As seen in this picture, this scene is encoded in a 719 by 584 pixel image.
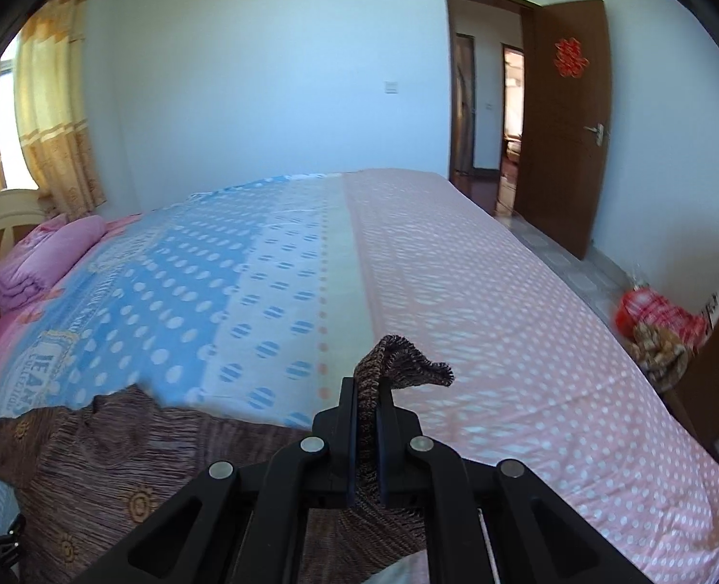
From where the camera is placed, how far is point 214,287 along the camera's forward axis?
497 mm

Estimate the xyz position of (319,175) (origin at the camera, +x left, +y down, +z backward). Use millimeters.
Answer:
(164, -486, -1156)

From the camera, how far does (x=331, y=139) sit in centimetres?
180.8

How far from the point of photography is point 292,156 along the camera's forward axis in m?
1.831

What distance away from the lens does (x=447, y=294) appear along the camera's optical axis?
449 mm

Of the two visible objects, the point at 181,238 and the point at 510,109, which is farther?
the point at 510,109

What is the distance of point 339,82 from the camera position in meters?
1.593

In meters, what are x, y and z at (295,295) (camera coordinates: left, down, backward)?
(0.102, 0.005, -0.461)

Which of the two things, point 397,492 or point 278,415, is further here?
point 278,415

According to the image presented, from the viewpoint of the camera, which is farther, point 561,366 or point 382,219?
point 382,219

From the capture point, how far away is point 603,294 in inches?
54.53

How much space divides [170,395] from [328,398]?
0.205 m

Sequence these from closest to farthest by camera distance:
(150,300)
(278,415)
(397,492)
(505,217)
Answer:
(397,492) → (278,415) → (150,300) → (505,217)

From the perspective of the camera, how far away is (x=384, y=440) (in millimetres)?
79

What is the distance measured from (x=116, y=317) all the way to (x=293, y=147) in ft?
5.570

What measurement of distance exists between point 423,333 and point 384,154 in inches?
72.20

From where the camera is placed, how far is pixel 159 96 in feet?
4.541

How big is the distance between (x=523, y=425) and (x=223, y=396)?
0.336 meters

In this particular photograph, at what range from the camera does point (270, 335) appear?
387 millimetres

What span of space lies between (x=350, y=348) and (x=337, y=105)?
1.864 meters

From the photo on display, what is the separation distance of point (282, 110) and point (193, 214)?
1195 millimetres

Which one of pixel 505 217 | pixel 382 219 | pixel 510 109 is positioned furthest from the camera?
pixel 510 109

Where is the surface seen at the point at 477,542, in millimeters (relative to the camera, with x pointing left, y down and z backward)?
(-24, 50, -40)
